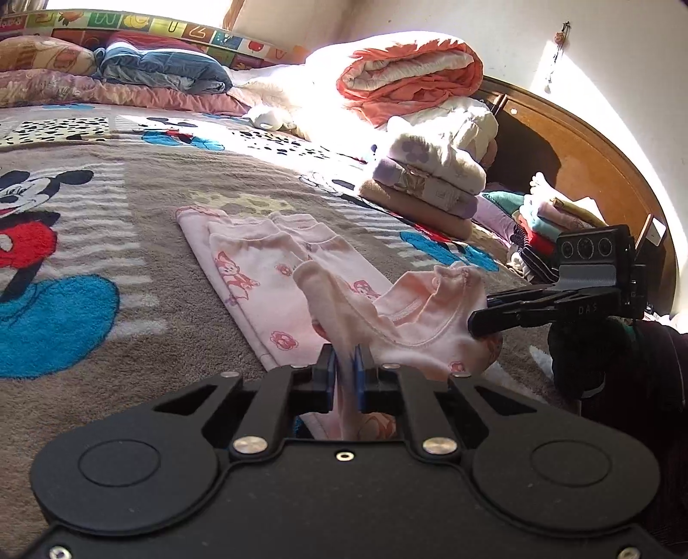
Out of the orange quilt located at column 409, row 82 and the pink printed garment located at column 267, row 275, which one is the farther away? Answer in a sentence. Of the two, the orange quilt located at column 409, row 82 and the pink printed garment located at column 267, row 275, the farther is the orange quilt.
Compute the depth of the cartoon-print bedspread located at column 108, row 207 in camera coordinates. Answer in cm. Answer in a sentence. Relative to the camera, the cartoon-print bedspread located at column 108, row 207 sits at a depth of 23.9cm.
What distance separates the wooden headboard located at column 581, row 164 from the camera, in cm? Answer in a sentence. Relative to the camera, the wooden headboard located at column 581, row 164 sits at a depth of 86.1cm.
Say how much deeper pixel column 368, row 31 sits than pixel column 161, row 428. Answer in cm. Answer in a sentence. Subtracting the depth of pixel column 161, row 428 from that of pixel column 368, row 31 gives 142.7cm.
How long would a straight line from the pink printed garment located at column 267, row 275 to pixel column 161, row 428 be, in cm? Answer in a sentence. Going straight from the pink printed garment located at column 267, row 275 to pixel column 161, row 428 covers 18.0cm.
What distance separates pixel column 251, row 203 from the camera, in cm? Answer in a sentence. The scene depth at pixel column 251, row 203 is 37.9cm.
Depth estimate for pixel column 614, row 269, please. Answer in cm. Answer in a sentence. From the lens, pixel column 614, row 269 is about 20.6cm away.
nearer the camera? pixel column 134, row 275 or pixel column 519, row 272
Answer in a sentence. For pixel column 134, row 275 versus pixel column 519, row 272, closer to the camera is pixel column 134, row 275.
